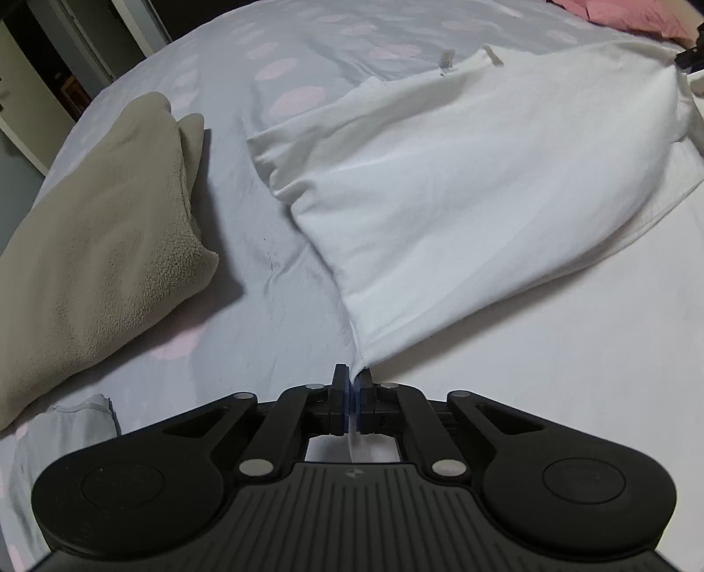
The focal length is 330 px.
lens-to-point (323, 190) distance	22.6 centimetres
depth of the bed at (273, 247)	23.7 centimetres
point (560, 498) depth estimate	4.6 centimetres
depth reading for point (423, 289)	18.2 centimetres
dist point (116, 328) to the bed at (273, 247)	13.4 centimetres
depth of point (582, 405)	14.9 centimetres
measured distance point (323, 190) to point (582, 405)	22.0 centimetres
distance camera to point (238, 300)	22.3 centimetres
